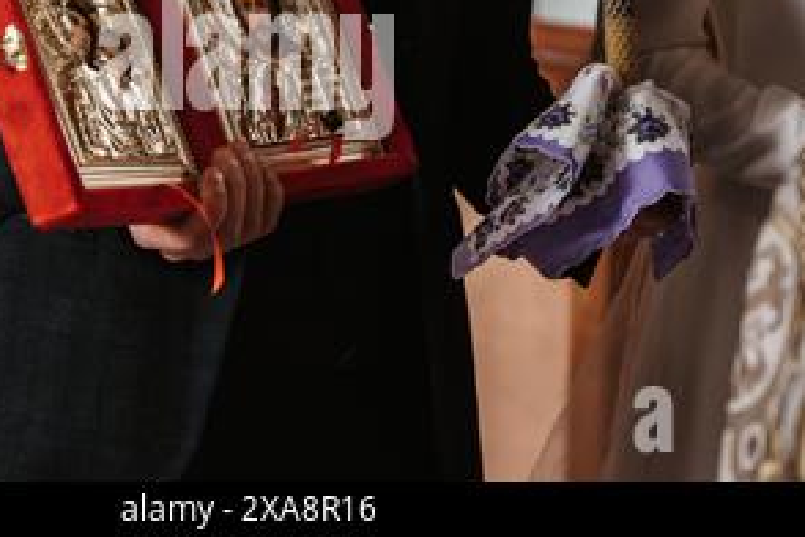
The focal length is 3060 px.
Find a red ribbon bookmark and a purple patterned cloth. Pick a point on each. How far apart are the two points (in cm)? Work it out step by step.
Red ribbon bookmark: at (214, 239), depth ≈ 175.9 cm
Purple patterned cloth: at (590, 179), depth ≈ 182.8 cm
Offset across the image ≈ 22.6 cm
Depth offset = 182.8 - 175.9 = 6.9 cm
Total distance = √(offset across the image² + depth offset²) = √(22.6² + 6.9²) = 23.6 cm
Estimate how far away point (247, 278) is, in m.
1.911
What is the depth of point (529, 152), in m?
1.865
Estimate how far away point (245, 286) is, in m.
1.907
